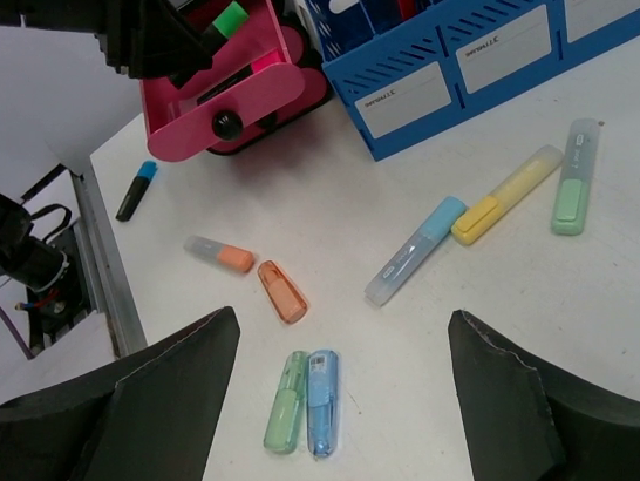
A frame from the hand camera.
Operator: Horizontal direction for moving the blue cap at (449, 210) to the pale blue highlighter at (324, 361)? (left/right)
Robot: Left
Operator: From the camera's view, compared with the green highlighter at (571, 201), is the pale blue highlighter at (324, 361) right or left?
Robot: Left
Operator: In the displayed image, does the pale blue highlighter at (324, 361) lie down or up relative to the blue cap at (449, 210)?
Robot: Down
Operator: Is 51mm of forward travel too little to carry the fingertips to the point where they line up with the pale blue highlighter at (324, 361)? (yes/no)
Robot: Yes
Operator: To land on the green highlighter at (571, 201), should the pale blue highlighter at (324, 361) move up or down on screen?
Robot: Up
